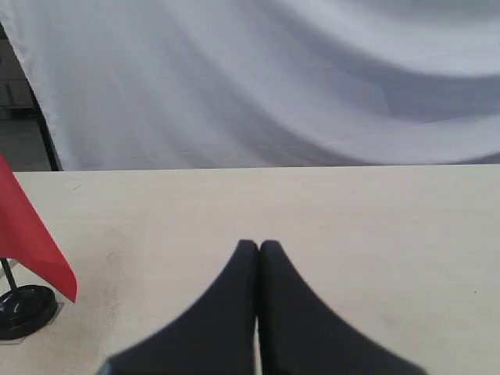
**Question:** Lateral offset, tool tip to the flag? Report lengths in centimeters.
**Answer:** Relative to the jaws, the side-to-side position of the flag is 18.1 centimeters left.

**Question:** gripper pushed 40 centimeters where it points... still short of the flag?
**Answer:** no

